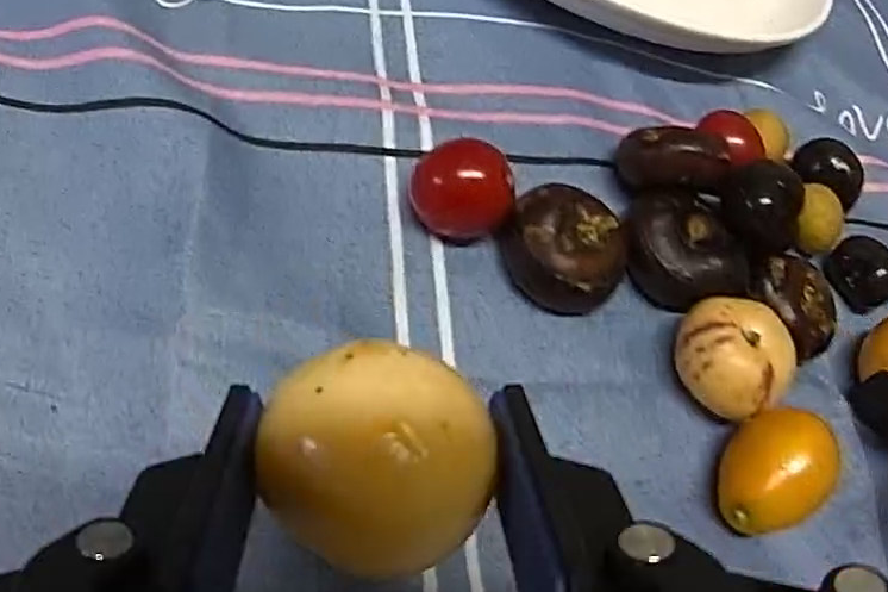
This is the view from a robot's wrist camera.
### Flicking between left and right images of a stereo camera here, which would appear to jump more: the yellow fruit seen at (375, 447) or the dark red tomato seen at (462, 188)?
the yellow fruit

### With y measured upward from the image's bottom edge, is the y of the dark red tomato seen at (462, 188) less than the y of the yellow fruit seen at (375, 447)?
no

### In 'the dark red tomato seen at (462, 188) is ___ the camera than the yellow fruit seen at (375, 447)', which phrase, farther from or closer to, would make the sentence right?
farther from

